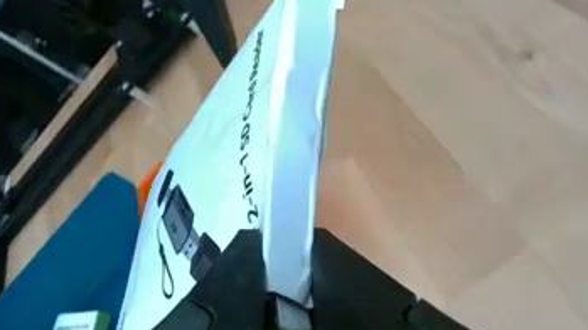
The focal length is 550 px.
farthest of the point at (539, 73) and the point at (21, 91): the point at (21, 91)
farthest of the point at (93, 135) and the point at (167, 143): the point at (93, 135)
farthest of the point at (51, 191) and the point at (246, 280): the point at (51, 191)
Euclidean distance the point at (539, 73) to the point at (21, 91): 216.4 cm
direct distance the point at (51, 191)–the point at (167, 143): 24.9 cm
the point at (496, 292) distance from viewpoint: 26.7 cm
